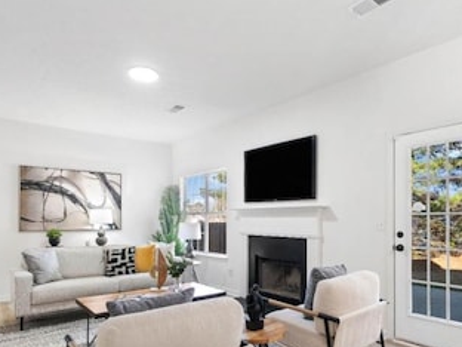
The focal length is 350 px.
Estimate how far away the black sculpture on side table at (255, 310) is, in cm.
228.3
